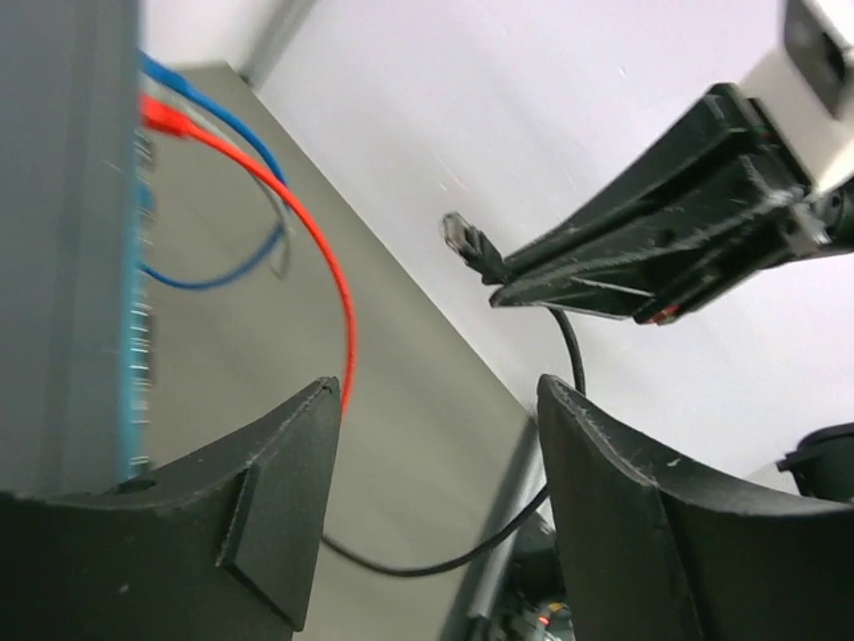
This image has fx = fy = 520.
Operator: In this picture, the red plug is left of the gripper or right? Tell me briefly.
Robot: For alignment with the red plug, the direction of travel is left.
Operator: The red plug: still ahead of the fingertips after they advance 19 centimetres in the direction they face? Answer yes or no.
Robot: no
